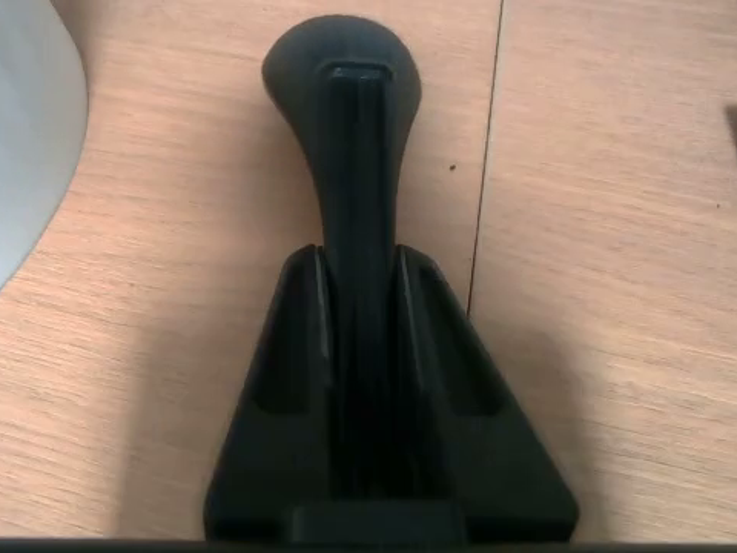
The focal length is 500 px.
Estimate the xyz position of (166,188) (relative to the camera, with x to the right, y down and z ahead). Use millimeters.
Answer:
(-62, -27, 150)

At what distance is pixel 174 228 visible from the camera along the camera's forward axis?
0.479 feet

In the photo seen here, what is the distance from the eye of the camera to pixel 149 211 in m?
0.147

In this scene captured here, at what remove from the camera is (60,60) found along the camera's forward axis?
0.150m

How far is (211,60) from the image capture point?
16.3 cm

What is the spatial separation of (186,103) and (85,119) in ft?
0.113

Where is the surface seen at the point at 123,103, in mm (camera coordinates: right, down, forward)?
(-81, -57, 158)

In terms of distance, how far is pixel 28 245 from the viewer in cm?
14.2

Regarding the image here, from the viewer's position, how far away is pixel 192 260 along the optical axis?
143mm

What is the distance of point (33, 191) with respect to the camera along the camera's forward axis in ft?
0.462

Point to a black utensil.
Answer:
(347, 139)

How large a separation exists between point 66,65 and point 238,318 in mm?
101

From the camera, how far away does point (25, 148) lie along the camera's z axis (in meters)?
0.138

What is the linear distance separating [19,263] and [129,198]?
0.038 metres
